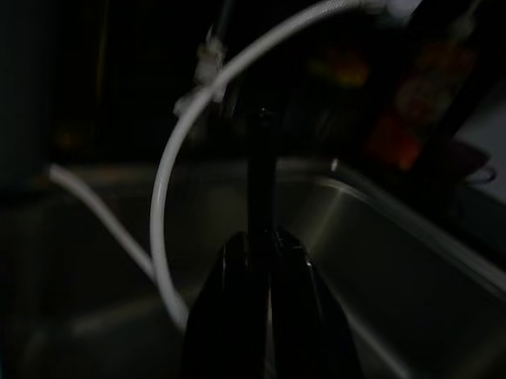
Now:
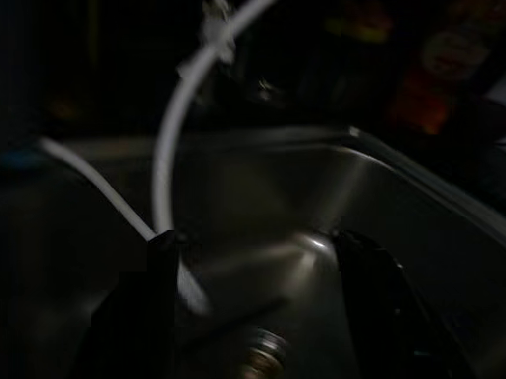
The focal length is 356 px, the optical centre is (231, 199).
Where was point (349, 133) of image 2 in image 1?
[329, 166]
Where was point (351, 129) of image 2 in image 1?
[332, 163]
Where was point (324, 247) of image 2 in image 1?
hidden
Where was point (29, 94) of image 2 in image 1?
[42, 125]
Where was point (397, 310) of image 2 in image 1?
on the gripper
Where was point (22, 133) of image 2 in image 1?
[32, 160]
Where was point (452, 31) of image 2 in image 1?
[421, 80]
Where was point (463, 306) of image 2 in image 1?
[432, 331]
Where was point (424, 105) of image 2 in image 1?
[398, 143]
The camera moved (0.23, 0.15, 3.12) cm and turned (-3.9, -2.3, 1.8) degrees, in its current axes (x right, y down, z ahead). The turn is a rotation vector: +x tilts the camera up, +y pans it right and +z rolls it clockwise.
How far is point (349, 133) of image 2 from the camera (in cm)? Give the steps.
Same point in image 1: (329, 166)
Lens distortion: small
With the camera's turn undone = (329, 166) rotated by (3.9, 2.3, -1.8) degrees = (344, 137)
Disparity in x = 344 - 349 = -5 px, too small to triangulate
Depth ~ 54.9 cm
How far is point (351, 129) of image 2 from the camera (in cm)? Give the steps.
Same point in image 1: (332, 163)
Lens distortion: small
With the camera's turn undone = (332, 163) rotated by (3.9, 2.3, -1.8) degrees = (347, 134)
Disparity in y = 134 - 129 = 5 px, too small to triangulate
Depth ~ 55.2 cm
